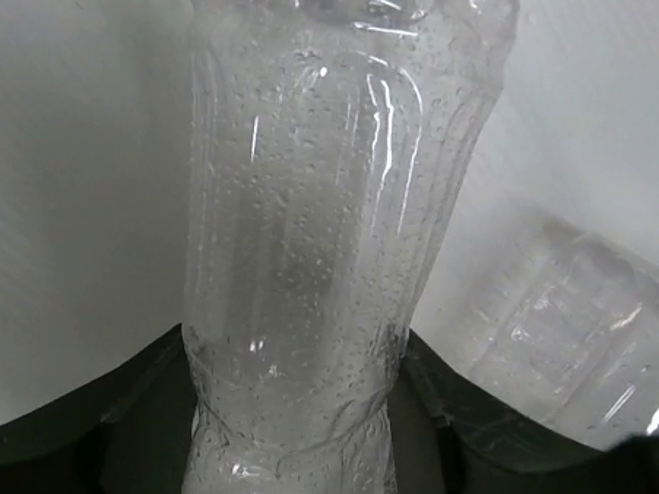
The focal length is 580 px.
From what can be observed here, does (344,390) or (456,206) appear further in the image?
(456,206)

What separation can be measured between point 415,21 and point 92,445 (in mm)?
116

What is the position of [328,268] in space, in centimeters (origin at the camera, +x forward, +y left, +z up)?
(13.3, 0.0, -0.5)

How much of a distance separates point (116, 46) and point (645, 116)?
6.01 inches

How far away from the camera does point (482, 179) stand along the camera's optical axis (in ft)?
0.569

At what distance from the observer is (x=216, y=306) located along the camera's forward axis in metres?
0.133

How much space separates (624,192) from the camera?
0.612 ft

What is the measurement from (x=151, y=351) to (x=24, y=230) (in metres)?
0.060

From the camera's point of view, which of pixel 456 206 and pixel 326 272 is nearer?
pixel 326 272

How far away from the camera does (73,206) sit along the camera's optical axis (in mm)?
150

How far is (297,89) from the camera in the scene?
0.435ft

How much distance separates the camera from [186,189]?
0.155 metres

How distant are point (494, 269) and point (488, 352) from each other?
3.2 centimetres

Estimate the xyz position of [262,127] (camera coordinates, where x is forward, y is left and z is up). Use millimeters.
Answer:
(133, 16, 27)

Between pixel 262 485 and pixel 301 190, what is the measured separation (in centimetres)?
7.2

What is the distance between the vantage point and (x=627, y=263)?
0.198 m

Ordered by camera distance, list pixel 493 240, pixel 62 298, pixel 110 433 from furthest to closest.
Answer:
pixel 493 240, pixel 62 298, pixel 110 433

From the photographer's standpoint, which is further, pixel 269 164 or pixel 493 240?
pixel 493 240

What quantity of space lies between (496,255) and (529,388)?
60 mm

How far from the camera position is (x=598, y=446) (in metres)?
0.232

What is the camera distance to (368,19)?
0.135 metres

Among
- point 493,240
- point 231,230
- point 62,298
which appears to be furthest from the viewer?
point 493,240

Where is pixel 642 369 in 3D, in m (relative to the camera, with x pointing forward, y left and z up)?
(0.222, -0.121, -0.047)
